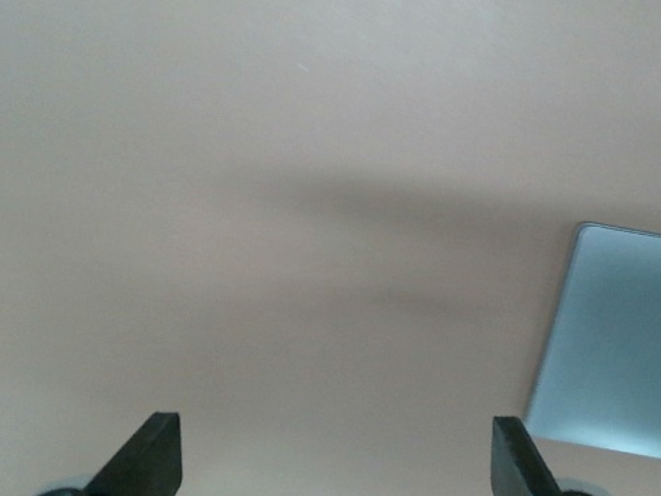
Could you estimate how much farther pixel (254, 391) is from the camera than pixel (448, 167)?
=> 8.8 cm
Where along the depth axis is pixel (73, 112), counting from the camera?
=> 46.2 cm
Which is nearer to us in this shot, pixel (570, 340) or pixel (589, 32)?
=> Pixel (589, 32)
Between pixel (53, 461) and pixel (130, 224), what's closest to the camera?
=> Pixel (130, 224)
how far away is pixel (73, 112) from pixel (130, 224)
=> 10.6 cm
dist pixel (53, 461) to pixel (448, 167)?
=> 50.0 cm
